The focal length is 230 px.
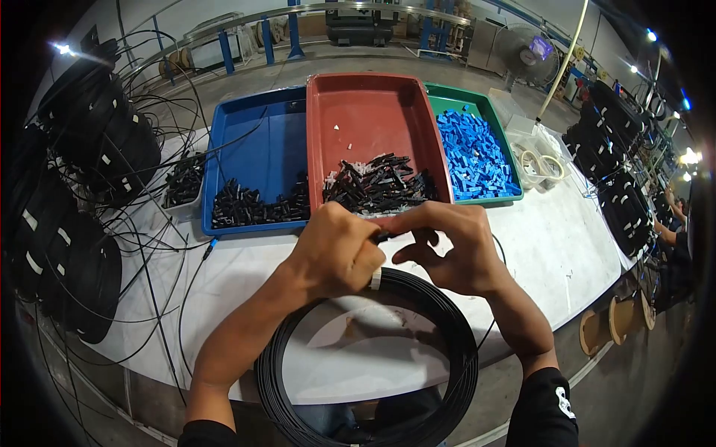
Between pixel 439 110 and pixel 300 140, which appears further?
pixel 439 110

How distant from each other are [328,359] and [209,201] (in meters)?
0.37

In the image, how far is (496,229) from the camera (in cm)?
42.8

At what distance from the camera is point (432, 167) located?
1.473 ft

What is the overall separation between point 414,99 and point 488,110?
231 millimetres

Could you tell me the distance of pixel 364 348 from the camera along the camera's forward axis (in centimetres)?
30.8

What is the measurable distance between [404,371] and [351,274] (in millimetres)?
214

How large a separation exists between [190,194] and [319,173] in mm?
270

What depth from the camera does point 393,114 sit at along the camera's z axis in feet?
1.56

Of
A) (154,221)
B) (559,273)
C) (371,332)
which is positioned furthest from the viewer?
(154,221)

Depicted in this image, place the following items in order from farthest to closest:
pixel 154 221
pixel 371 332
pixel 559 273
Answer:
pixel 154 221 > pixel 559 273 > pixel 371 332

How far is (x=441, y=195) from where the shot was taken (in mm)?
421

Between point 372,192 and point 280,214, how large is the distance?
0.18m

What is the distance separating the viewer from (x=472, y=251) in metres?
0.17

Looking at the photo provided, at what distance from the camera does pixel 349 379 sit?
0.28 metres

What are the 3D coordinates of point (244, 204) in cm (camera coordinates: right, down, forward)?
(-21.9, -4.2, 41.4)

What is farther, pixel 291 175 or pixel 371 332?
pixel 291 175

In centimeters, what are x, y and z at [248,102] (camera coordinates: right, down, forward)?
(-25.9, -29.8, 45.0)

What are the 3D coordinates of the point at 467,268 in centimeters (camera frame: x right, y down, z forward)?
(9.7, 3.8, 18.2)

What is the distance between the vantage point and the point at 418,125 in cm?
47.5

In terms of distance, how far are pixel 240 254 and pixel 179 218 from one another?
0.672ft

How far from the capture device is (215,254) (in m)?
0.38

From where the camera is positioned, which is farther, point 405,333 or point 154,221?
point 154,221
